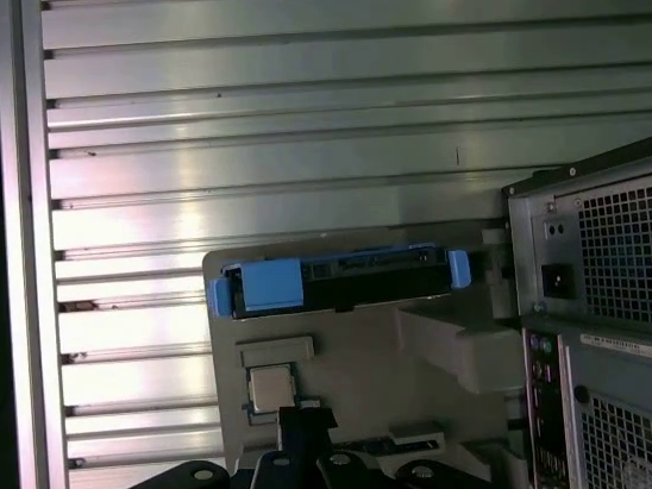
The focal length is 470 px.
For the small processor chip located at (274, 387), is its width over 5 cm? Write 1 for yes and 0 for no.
0
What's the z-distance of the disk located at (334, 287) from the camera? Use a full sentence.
In this image, the depth of the disk located at (334, 287) is roughly 21.3 cm.
